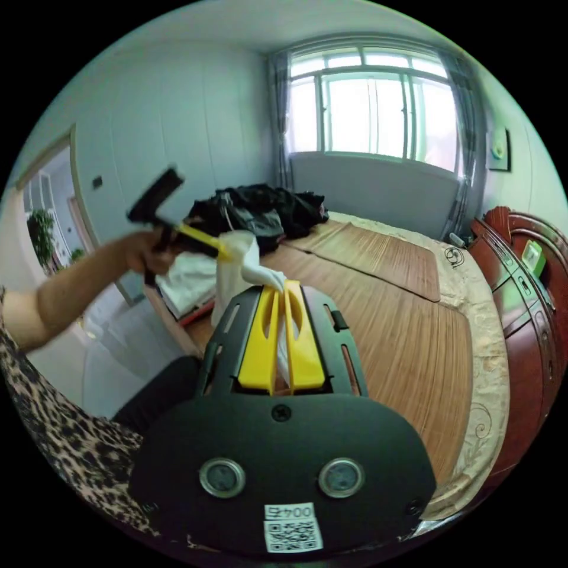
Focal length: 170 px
The photo places the surface at column 418, row 212 at a depth of 1.72 m.
From the surface at column 418, row 212 to the surface at column 312, row 168 it is 1.82 m.
From where the picture was taken, the surface at column 267, row 154 is about 2.43 m away.
Along the camera's viewing axis, the surface at column 301, row 160 is 2.40 m out.
